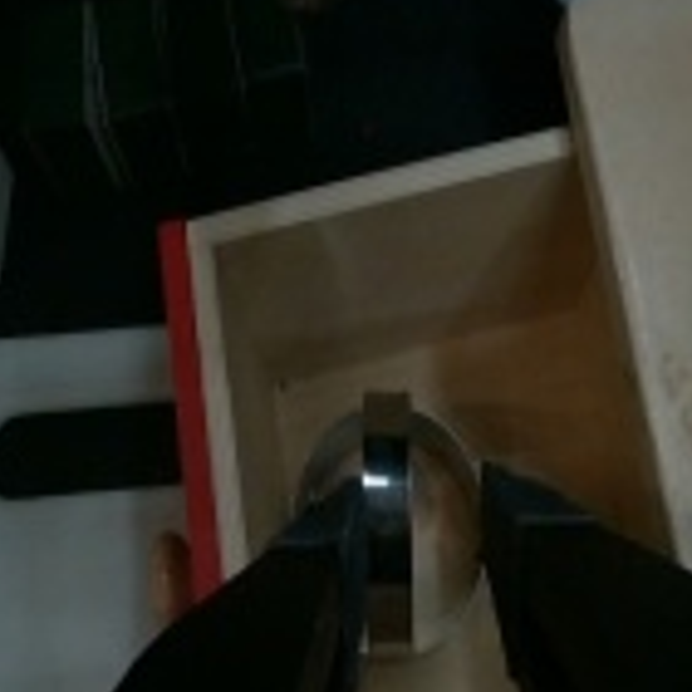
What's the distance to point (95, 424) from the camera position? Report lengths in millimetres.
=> 265
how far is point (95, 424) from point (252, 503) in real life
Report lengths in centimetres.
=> 10.7
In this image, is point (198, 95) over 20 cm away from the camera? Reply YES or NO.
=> YES
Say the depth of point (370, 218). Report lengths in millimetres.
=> 195
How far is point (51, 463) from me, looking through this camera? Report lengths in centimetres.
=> 26.2
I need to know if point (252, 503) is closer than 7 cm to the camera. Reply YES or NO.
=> NO
